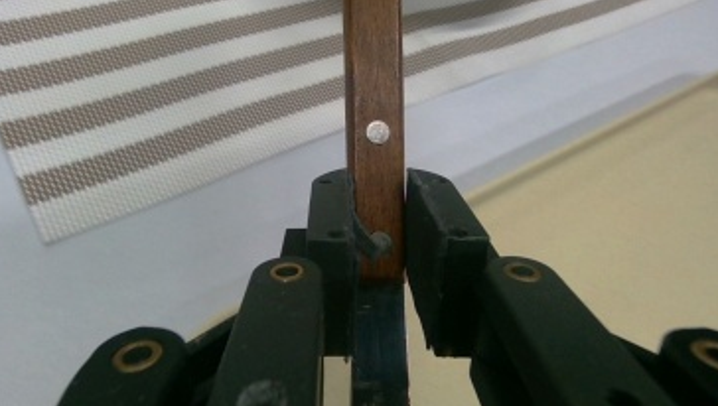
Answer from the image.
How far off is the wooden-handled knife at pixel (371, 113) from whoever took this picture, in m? 0.100 meters
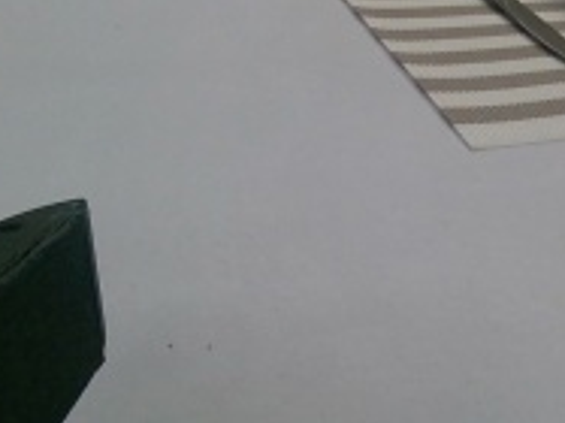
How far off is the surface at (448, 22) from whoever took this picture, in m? 0.311 meters
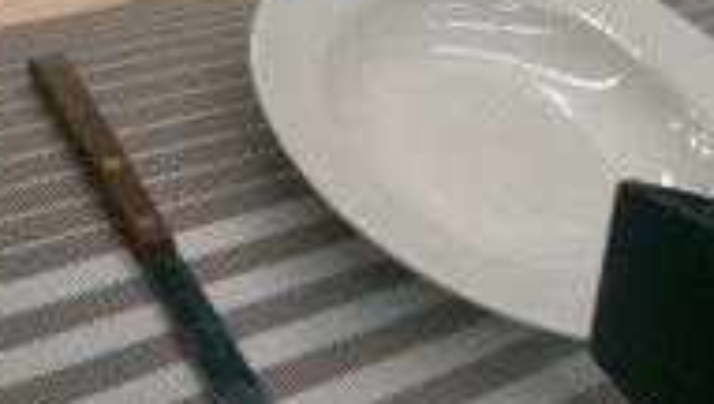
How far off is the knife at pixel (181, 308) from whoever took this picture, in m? 0.245 meters
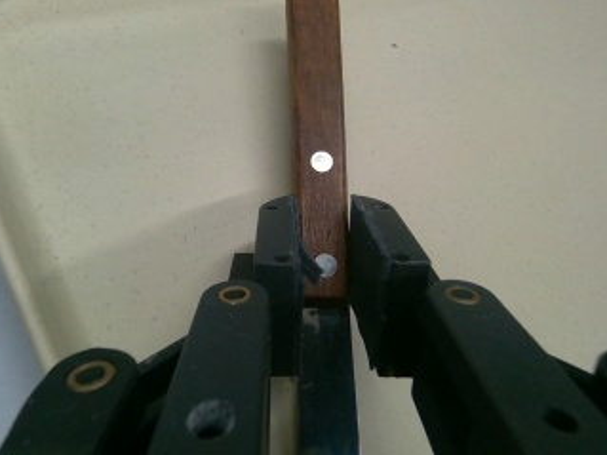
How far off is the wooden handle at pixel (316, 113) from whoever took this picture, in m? 0.102 meters
